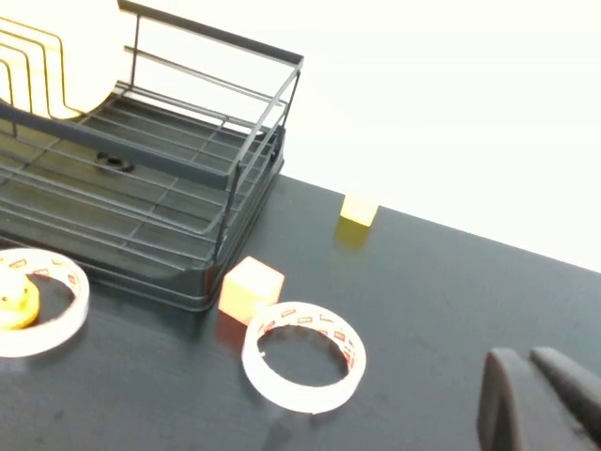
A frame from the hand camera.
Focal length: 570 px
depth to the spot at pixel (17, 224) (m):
0.471
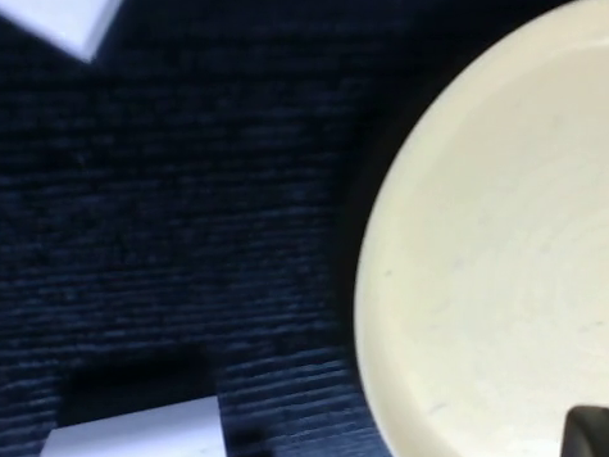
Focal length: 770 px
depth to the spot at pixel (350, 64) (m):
0.258
